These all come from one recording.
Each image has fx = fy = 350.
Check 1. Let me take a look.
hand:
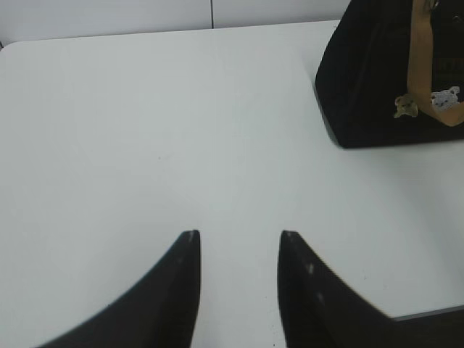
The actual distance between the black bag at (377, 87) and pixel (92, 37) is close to 49 cm.
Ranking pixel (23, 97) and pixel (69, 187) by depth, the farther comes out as pixel (23, 97).
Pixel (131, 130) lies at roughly 47 cm from the camera.
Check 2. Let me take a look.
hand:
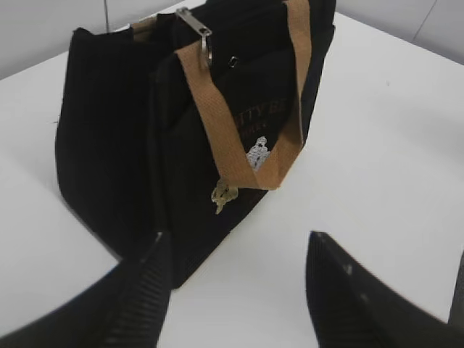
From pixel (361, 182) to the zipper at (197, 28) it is 23 cm.
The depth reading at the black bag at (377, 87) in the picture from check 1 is 39 cm.
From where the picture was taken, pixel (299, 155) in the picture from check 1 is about 45 cm away.
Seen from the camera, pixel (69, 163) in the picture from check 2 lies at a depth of 25 cm.
